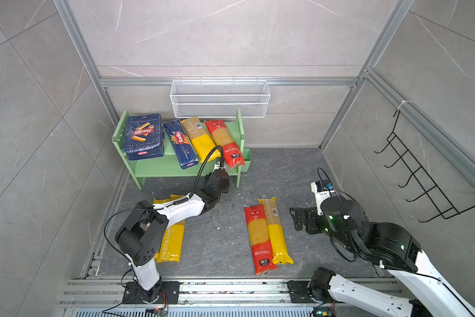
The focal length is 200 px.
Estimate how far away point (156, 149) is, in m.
0.774
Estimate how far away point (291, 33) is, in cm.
79.2
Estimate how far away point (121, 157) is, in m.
0.839
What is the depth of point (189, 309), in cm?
72.2
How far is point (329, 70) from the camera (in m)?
0.915
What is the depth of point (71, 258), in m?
0.785
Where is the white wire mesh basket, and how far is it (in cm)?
(186, 102), 95.2 cm
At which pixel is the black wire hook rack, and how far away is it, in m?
(447, 210), 0.591 m
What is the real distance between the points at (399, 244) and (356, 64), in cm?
82.6
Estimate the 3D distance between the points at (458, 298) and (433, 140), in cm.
43.9
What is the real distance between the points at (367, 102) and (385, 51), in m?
0.220
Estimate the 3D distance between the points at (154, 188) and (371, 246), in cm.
90.6
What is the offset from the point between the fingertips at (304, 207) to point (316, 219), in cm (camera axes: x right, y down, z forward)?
-1.0, 1.1, -10.3
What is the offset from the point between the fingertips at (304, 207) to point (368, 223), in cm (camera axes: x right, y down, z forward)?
5.1, -1.0, -20.8
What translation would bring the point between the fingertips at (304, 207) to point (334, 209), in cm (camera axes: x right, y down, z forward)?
-2.6, -4.1, -21.4
